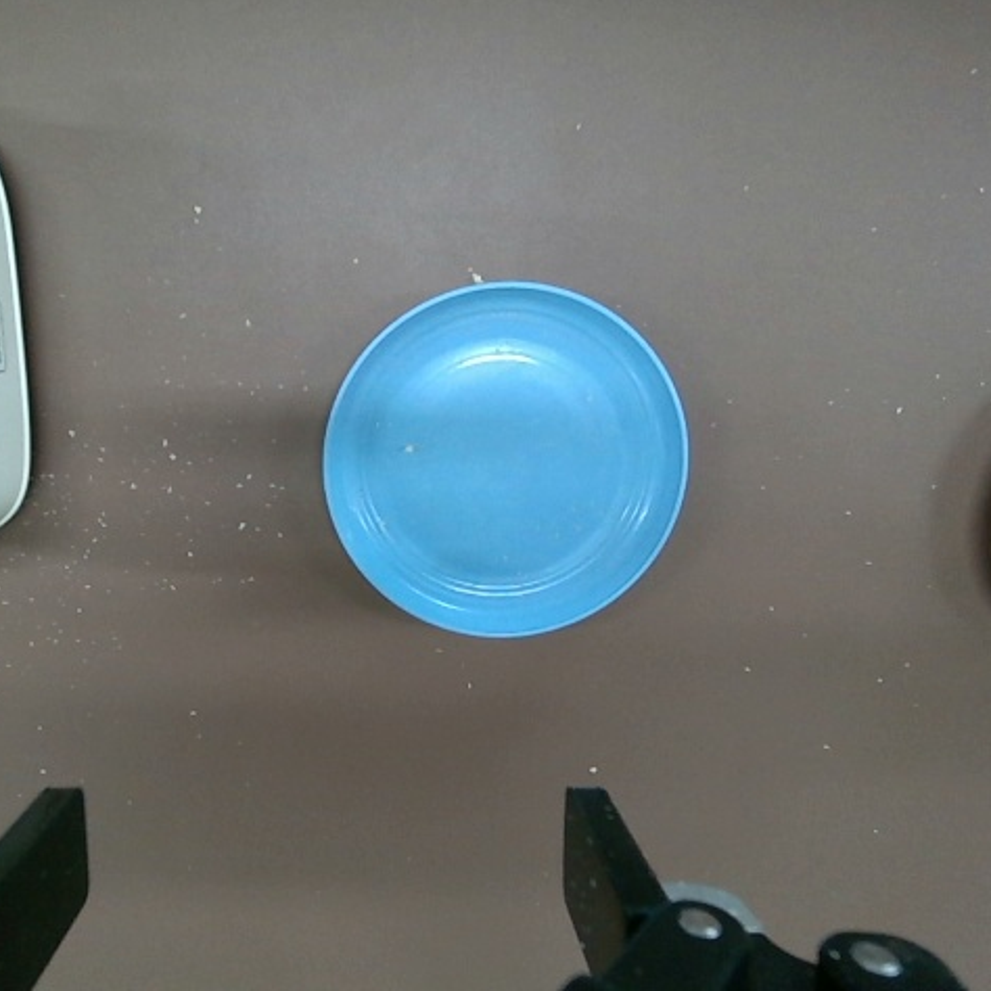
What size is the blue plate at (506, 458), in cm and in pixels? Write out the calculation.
True size: about 20.0 cm
Edge pixels: (323, 459), (688, 459)
Size in the image = 688 - 323 = 365 px
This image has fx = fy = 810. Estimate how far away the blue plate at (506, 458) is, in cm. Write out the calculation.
Depth = focal length * true size / size in the image = 810 * 20.0 / 365 = 44.4 cm
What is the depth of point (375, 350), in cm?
42.7
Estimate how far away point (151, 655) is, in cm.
50.0
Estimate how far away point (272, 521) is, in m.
0.478
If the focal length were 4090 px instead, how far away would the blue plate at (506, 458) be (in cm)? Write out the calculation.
Depth = focal length * true size / size in the image = 4090 * 20.0 / 365 = 224.1 cm
